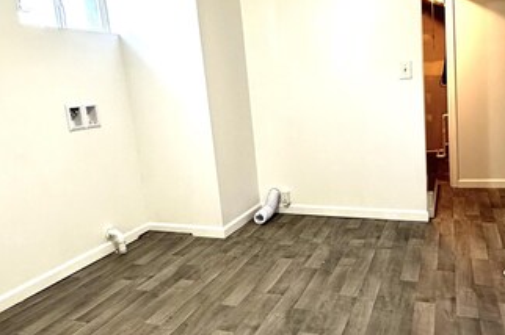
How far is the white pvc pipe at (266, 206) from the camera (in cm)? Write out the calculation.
Edge pixels: (280, 190), (257, 225)
Physical size: about 39.0 cm
Size in the image = sqrt((280 - 257)^2 + (225 - 190)^2) = 42 px
Focal length: about 410 px
Distance from the camera = focal length * physical size / size in the image = 410 * 39.0 / 42 = 380.7 cm
